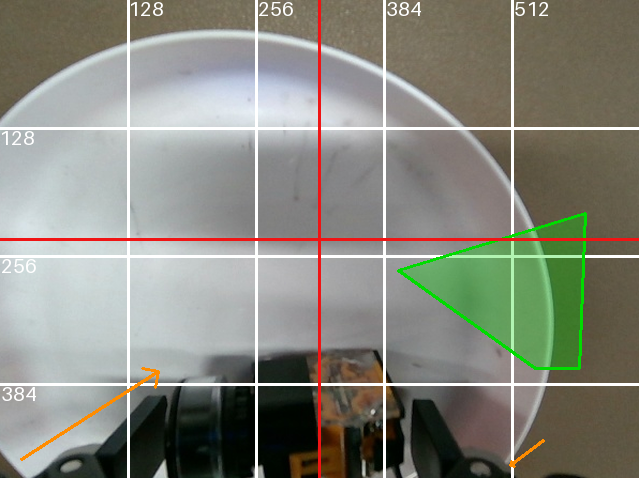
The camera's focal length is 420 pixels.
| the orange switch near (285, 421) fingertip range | 4.7 centimetres |
